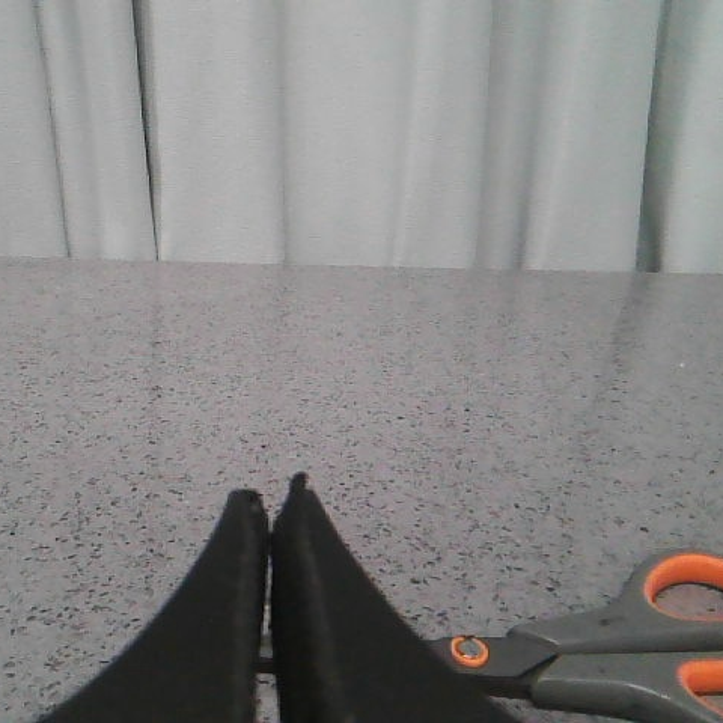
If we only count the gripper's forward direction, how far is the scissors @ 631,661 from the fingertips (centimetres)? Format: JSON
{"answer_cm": 6.7}
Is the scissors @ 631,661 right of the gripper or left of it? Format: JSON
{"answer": "right"}
